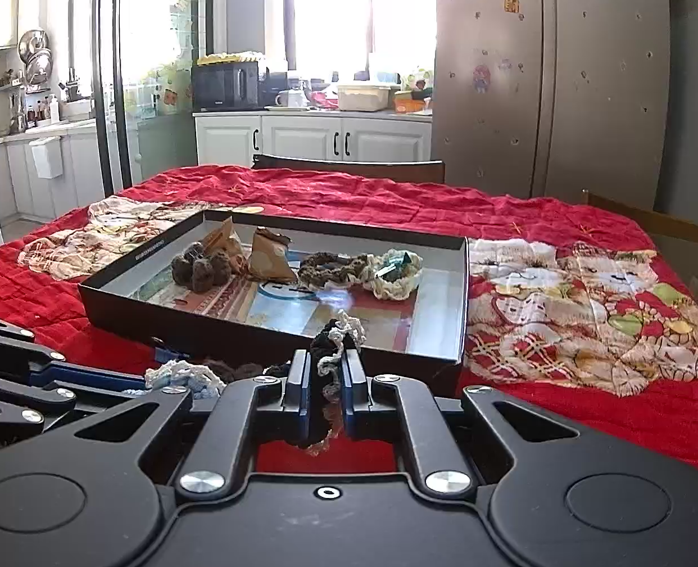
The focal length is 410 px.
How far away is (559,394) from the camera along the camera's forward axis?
0.266 meters

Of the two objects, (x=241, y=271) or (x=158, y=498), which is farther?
(x=241, y=271)

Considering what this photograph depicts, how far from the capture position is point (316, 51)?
87.68 inches

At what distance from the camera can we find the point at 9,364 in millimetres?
140

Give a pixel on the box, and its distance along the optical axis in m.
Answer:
[272,331], 0.267 m

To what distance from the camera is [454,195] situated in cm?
69.1

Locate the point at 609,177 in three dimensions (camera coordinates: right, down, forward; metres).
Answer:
(0.957, -0.367, 1.282)

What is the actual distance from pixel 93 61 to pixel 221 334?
1.984m

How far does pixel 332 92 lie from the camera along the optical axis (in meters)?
2.097

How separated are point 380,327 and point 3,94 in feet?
14.472

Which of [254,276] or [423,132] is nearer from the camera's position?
[254,276]

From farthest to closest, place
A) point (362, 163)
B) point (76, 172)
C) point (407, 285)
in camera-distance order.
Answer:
1. point (76, 172)
2. point (362, 163)
3. point (407, 285)

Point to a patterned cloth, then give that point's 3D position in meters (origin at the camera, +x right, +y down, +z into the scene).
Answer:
(581, 309), at (0.228, 0.028, 0.366)

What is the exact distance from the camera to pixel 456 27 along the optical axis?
124.6cm

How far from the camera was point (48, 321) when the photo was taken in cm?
32.8

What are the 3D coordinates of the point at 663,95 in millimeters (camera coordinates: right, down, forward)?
(1159, -649, 1082)

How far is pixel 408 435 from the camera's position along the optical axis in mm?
73

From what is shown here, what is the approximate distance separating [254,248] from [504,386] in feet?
0.821

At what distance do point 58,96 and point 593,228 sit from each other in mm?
4164
